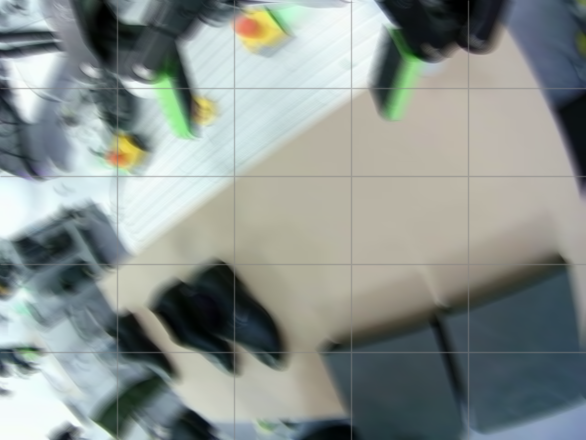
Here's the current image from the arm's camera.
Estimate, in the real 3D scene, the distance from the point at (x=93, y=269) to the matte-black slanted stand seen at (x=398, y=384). 246.3 cm.
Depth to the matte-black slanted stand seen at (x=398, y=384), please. 49.2 cm.
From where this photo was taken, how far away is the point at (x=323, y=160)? 51.0 cm.
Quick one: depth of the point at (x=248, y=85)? 66.5 cm.
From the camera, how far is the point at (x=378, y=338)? 50.9 cm.
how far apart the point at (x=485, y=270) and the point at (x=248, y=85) 57.4 cm.
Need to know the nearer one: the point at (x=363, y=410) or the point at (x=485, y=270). The point at (x=485, y=270).
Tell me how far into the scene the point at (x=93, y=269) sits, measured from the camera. 225.3 cm.
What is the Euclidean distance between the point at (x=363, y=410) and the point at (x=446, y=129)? 49.7 cm.
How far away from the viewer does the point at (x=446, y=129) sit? 41.8 cm.
